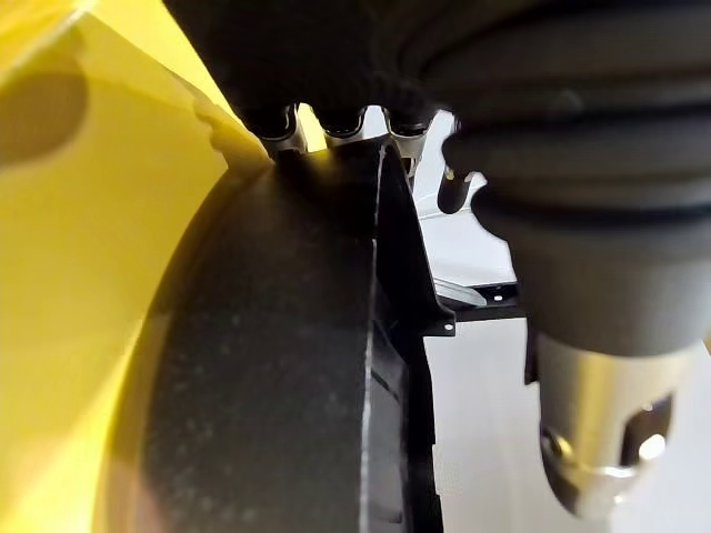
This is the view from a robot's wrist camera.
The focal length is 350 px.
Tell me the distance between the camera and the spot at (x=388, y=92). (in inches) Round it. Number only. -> 3
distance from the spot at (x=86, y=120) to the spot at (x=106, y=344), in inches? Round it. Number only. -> 3
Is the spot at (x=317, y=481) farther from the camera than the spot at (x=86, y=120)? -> no
